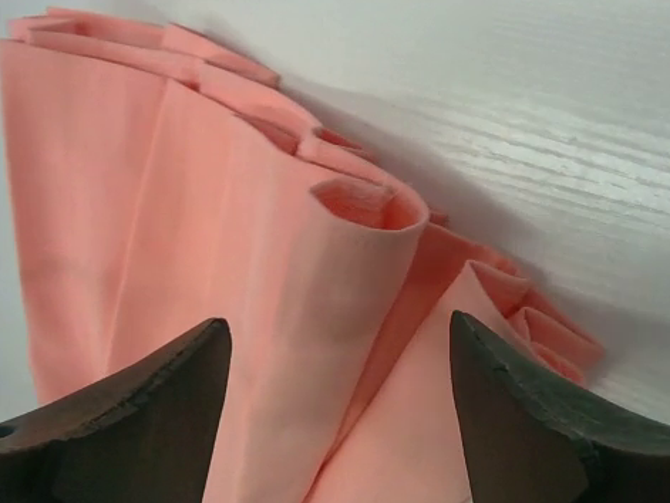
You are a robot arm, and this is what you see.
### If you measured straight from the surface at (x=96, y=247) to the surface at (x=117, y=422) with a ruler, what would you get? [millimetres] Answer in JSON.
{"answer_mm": 231}

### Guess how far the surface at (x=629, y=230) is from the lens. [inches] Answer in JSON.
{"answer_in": 6.2}

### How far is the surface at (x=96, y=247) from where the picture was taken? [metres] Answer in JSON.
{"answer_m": 0.293}

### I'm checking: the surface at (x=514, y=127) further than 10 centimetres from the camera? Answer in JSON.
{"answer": true}

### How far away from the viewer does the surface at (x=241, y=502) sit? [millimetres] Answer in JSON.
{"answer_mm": 212}

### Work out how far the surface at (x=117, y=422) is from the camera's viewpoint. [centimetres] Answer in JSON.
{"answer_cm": 8.2}

